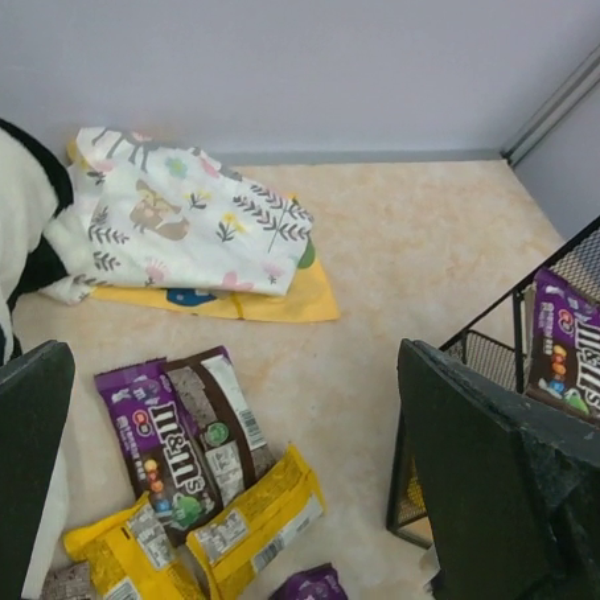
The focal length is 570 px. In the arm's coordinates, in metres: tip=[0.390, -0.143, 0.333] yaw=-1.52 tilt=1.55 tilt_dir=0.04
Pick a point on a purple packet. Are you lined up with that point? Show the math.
Purple packet: pixel (156, 431)
Spot straight below the gripper: (93, 588)
Gap right in the image ≈ 0.029 m
Gap up in the image ≈ 0.107 m
Image right, in the arm's axes = (cos(yaw), sin(yaw)) = (cos(-1.52), sin(-1.52)) = (0.051, -0.999)
Image up, in the arm's axes = (-sin(yaw), cos(yaw)) = (0.999, 0.051)
Move = gap right · image right + gap up · image up = 0.029 · (0.051, -0.999) + 0.107 · (0.999, 0.051) = (0.108, -0.024) m
Target = tip + move = (0.390, -0.143) + (0.108, -0.024) = (0.498, -0.167) m
Length of the move = √(0.108² + (-0.024)²) = 0.111 m
Lined up (within 0.02 m)? 0.111 ≥ 0.02, so no
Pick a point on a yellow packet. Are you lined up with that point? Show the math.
Yellow packet: pixel (234, 546)
Spot straight below the gripper: (93, 588)
Gap right in the image ≈ 0.091 m
Gap up in the image ≈ 0.027 m
Image right, in the arm's axes = (cos(yaw), sin(yaw)) = (cos(-1.52), sin(-1.52)) = (0.051, -0.999)
Image up, in the arm's axes = (-sin(yaw), cos(yaw)) = (0.999, 0.051)
Move = gap right · image right + gap up · image up = 0.091 · (0.051, -0.999) + 0.027 · (0.999, 0.051) = (0.032, -0.090) m
Target = tip + move = (0.390, -0.143) + (0.032, -0.090) = (0.422, -0.233) m
Length of the move = √(0.032² + (-0.090)²) = 0.096 m
Lined up (within 0.02 m)? 0.096 ≥ 0.02, so no
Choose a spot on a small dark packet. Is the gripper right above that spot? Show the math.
Small dark packet: pixel (202, 375)
Spot straight below the gripper: (93, 588)
Gap right in the image ≈ 0.062 m
Gap up in the image ≈ 0.157 m
Image right, in the arm's axes = (cos(yaw), sin(yaw)) = (cos(-1.52), sin(-1.52)) = (0.051, -0.999)
Image up, in the arm's axes = (-sin(yaw), cos(yaw)) = (0.999, 0.051)
Move = gap right · image right + gap up · image up = 0.062 · (0.051, -0.999) + 0.157 · (0.999, 0.051) = (0.160, -0.054) m
Target = tip + move = (0.390, -0.143) + (0.160, -0.054) = (0.550, -0.197) m
Length of the move = √(0.160² + (-0.054)²) = 0.169 m
Lined up (within 0.02 m)? 0.169 ≥ 0.02, so no
